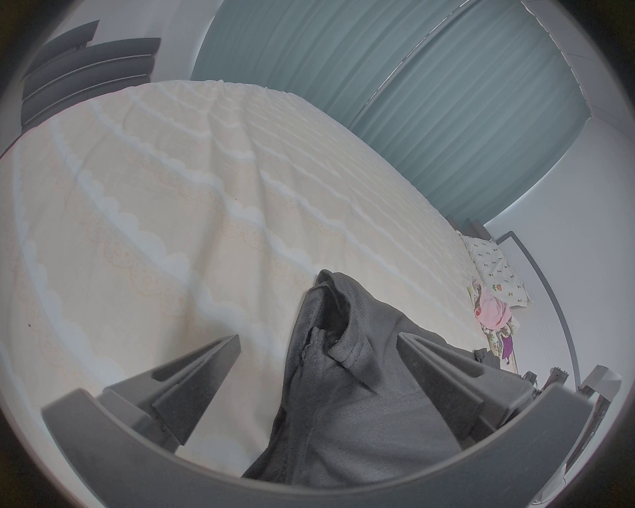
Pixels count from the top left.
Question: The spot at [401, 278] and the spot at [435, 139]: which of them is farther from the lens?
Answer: The spot at [435, 139]

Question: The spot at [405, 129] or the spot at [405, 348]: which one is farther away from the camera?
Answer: The spot at [405, 129]

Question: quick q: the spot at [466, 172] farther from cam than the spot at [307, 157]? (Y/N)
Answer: Y

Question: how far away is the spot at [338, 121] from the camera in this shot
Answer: Around 46.3 inches

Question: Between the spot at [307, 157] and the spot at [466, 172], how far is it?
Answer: Around 65.3 inches

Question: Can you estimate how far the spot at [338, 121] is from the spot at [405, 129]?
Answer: Around 21.2 inches

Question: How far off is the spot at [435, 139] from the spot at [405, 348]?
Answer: Around 65.1 inches

